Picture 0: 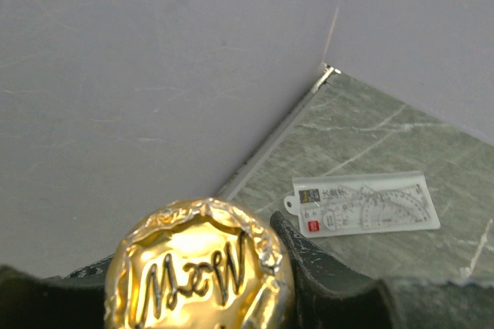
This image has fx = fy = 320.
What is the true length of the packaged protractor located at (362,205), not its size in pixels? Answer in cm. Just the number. 18.9
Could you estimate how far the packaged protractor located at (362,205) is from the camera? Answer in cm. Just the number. 40.4
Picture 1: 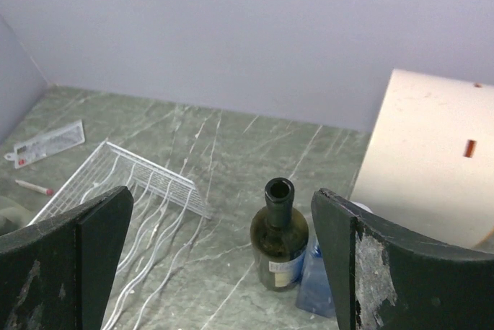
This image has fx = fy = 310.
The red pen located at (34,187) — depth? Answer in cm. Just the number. 70.3
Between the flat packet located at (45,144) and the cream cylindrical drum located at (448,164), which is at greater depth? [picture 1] flat packet
